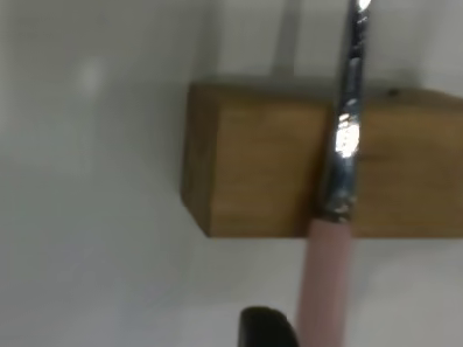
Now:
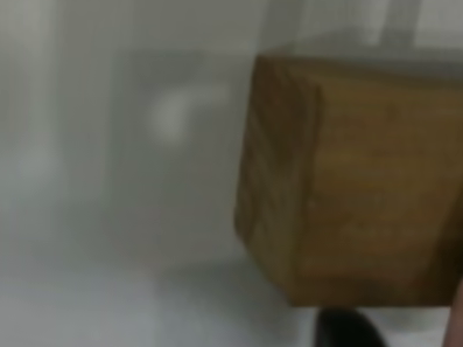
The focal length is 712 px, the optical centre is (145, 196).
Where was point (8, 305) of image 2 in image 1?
[28, 263]
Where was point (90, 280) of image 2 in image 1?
[85, 245]
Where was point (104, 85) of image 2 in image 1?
[94, 106]
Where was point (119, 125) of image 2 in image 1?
[105, 134]
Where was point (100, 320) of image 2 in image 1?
[93, 274]
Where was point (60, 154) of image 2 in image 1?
[64, 154]
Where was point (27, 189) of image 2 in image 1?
[41, 179]
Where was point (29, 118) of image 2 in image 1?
[43, 129]
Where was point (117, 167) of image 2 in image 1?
[103, 163]
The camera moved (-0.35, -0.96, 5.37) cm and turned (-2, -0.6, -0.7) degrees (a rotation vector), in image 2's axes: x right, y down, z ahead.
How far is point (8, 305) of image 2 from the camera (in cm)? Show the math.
Same point in image 1: (28, 263)
Lens distortion: small
Corrected for the turn = (28, 263) rotated by (2, 0.6, 0.7) degrees = (35, 237)
Shift in y = 237 - 305 = -68 px
Pixels from centre = 237 - 196 = 41 px
Depth = (focal length * move down - pixels from centre * move ahead) / shift = (712 * (-0.96) - 41 * 5.37) / (-68) = (-683.52 - 220.17) / (-68) = -903.69 / (-68) = 13.3 cm
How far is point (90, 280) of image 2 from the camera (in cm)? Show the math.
Same point in image 1: (85, 245)
Lens distortion: small
Corrected for the turn = (85, 245) rotated by (2, 0.6, 0.7) degrees = (92, 219)
Shift in y = 219 - 280 = -61 px
Pixels from centre = 219 - 196 = 23 px
Depth = (focal length * move down - pixels from centre * move ahead) / shift = (712 * (-0.96) - 23 * 5.37) / (-61) = (-683.52 - 123.51) / (-61) = -807.03 / (-61) = 13.2 cm
